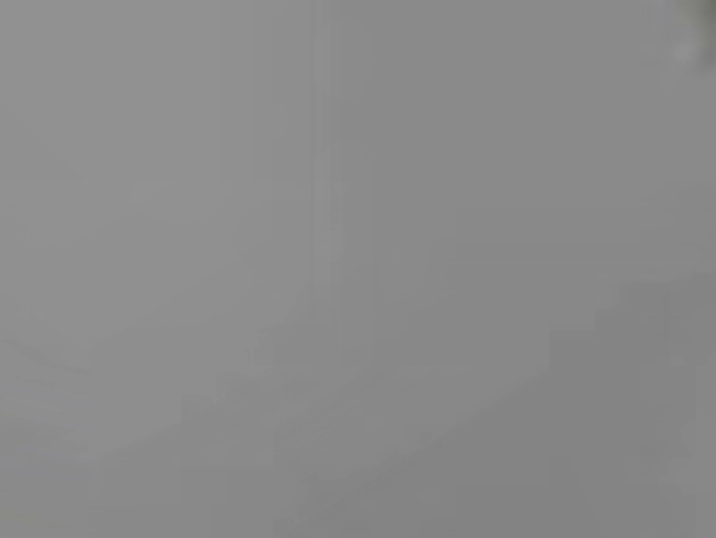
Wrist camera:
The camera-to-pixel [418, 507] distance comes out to 64.4cm.
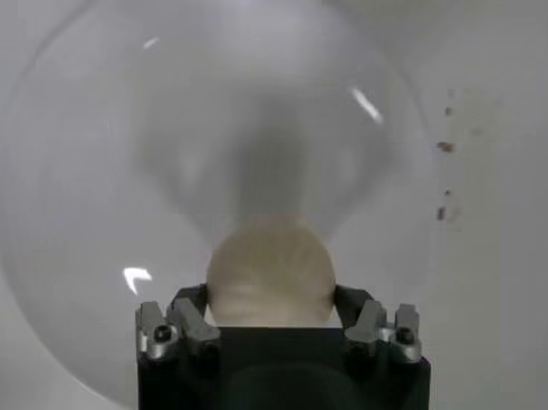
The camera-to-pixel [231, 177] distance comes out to 27.9cm.
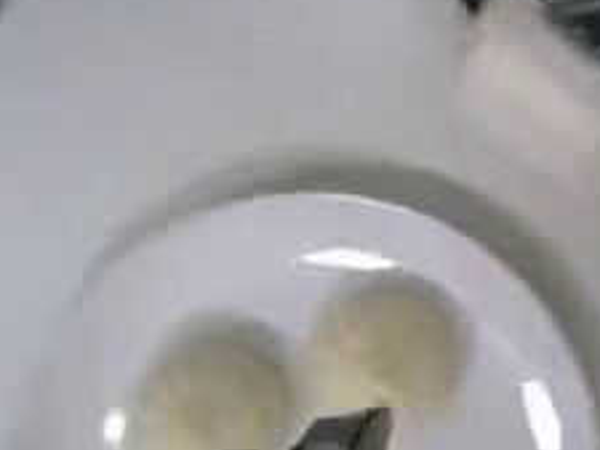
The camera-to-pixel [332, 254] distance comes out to 48.1cm.
